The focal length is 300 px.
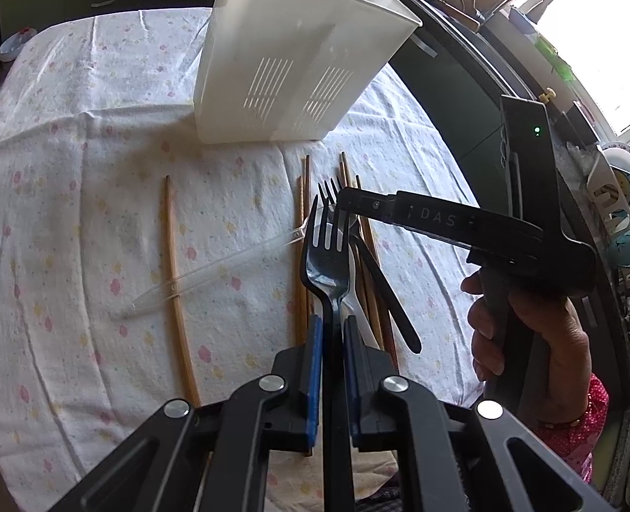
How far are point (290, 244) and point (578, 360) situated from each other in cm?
22.3

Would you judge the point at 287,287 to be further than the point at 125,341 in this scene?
Yes

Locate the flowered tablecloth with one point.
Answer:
[62, 175]

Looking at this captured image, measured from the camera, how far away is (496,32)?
2.596 feet

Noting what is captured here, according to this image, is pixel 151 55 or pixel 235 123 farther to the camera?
pixel 151 55

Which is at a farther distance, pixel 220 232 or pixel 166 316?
pixel 220 232

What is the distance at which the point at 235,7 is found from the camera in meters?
0.124

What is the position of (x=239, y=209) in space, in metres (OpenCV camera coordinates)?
(-0.059, -0.036, 0.230)

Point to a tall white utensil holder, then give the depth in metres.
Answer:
(294, 57), 0.175 metres

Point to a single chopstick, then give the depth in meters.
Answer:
(176, 284), 0.190 meters

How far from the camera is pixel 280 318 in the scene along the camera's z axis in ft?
0.700

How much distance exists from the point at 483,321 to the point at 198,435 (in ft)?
0.550

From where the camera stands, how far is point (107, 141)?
198mm

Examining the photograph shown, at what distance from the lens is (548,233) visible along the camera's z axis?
4.88 inches

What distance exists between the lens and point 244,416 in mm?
68

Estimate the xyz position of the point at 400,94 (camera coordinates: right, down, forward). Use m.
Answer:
(0.131, -0.254, 0.416)

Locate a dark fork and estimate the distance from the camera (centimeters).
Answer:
[329,264], 14.7 centimeters

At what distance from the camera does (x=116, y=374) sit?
0.151 m

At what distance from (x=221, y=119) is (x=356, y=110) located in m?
0.194

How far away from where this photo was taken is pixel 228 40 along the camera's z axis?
0.145 meters

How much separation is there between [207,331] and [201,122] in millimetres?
159
